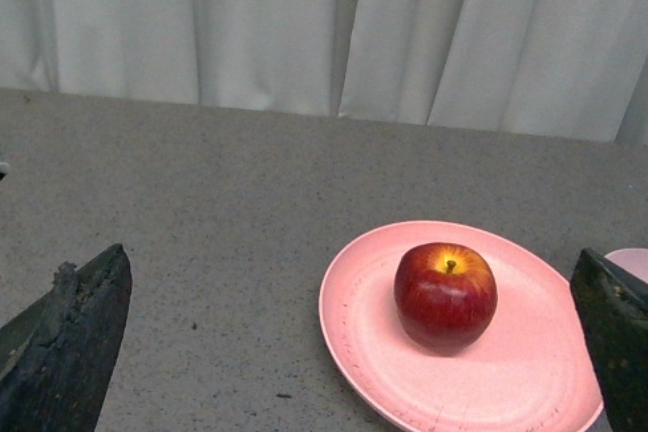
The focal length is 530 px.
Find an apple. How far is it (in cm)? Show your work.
Location: (445, 285)
Edges: (445, 243), (445, 352)
Apparent size = 352 - 243 = 109 px
Real size ≈ 8.2 cm
Distance from the camera = focal length · real size / apparent size = 530 · 8.2 / 109 = 39.9 cm
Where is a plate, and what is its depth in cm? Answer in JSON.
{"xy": [518, 395], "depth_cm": 39.4}
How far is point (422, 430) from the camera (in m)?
0.363
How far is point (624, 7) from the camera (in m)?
0.639
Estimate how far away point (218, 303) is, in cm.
45.6
